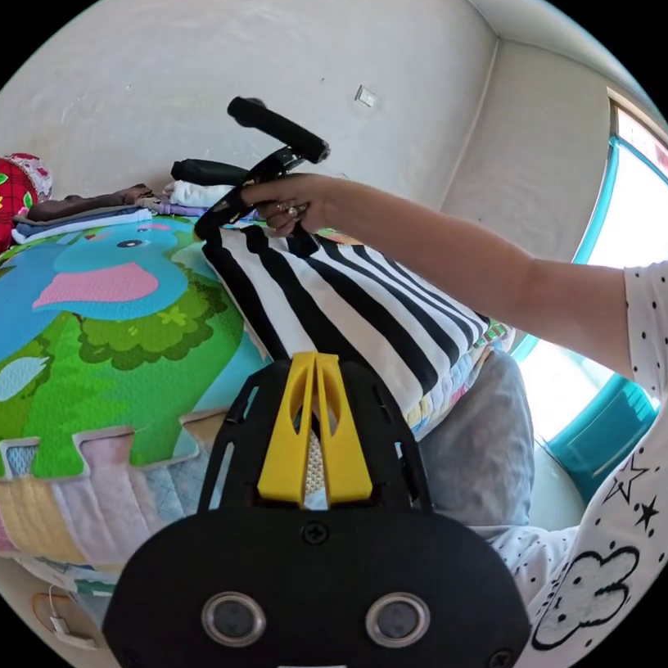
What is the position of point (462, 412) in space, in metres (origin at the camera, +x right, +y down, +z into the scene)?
(0.298, 0.174, 0.467)

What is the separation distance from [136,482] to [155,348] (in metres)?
0.121

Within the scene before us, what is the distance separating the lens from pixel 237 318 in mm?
251

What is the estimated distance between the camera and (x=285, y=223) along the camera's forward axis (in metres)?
0.268

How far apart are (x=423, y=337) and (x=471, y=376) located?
267 mm

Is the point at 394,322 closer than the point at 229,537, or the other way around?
the point at 229,537

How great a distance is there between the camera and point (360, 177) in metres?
1.304

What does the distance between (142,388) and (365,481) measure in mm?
185

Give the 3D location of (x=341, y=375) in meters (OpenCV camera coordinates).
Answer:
(0.004, 0.018, 0.103)

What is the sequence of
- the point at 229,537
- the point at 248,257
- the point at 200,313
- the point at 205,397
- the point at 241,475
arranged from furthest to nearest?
the point at 248,257 > the point at 200,313 > the point at 205,397 > the point at 241,475 > the point at 229,537

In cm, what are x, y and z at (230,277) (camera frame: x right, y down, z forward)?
(-13.1, -7.4, 27.2)

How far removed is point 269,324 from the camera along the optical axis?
228mm

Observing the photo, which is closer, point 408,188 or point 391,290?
point 391,290

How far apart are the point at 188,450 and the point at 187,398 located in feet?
0.145

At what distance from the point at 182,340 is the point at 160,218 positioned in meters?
0.599

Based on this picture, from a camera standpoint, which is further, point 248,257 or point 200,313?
point 248,257

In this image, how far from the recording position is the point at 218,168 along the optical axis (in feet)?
2.149

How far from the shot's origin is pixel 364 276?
0.365 metres

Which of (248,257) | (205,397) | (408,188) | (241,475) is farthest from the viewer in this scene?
(408,188)

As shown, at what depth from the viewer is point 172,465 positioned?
127 mm

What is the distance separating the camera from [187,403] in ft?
0.504

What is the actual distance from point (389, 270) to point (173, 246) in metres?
0.438

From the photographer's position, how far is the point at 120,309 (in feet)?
0.631
